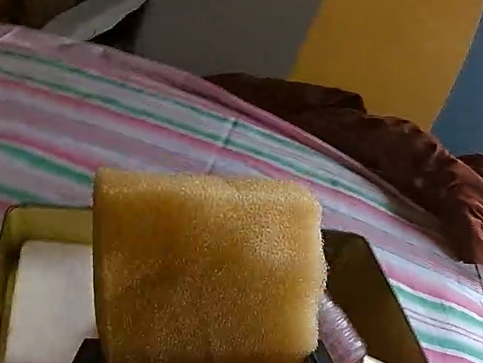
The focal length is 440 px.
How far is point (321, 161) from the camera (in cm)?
51.5
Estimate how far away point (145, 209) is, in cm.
9.3
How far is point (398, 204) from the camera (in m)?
0.506
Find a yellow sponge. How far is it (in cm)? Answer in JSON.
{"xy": [209, 273], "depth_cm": 9.3}
